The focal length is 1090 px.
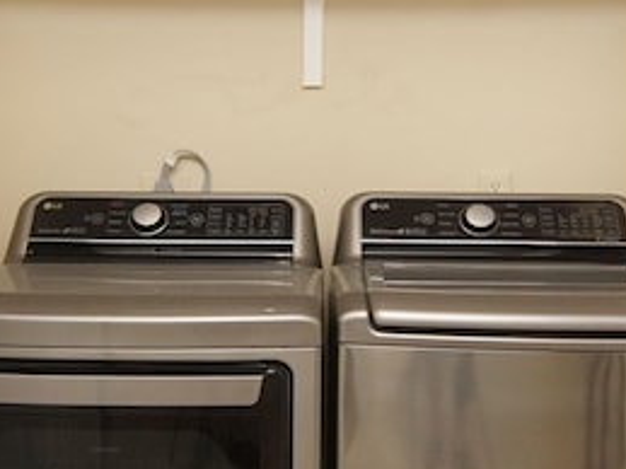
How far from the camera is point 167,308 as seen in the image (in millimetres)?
1587

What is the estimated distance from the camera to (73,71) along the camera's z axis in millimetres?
2374

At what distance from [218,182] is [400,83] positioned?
17.7 inches

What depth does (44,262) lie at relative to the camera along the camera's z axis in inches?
80.5

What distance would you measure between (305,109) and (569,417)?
3.41 feet

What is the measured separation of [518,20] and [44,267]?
3.75 feet

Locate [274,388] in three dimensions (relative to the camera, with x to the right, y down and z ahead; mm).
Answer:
(-57, 225, 1576)

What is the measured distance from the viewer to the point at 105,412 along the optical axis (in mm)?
1576

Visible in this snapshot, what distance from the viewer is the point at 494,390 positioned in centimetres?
158

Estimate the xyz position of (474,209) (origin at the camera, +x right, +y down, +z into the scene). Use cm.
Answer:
(31, -5, 211)

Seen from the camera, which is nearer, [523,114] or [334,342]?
[334,342]

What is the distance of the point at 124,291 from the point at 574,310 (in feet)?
2.22

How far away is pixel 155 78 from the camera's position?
7.81 ft

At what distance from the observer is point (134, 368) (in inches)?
62.2

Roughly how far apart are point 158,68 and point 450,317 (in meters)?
1.07

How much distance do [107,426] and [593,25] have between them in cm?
141

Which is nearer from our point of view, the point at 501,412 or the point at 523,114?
the point at 501,412

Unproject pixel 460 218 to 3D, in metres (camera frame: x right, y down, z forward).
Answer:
(0.28, -0.03, 2.11)

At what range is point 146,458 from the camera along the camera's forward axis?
1.59m

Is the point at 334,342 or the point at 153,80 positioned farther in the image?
the point at 153,80

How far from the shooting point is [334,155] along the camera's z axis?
93.7 inches
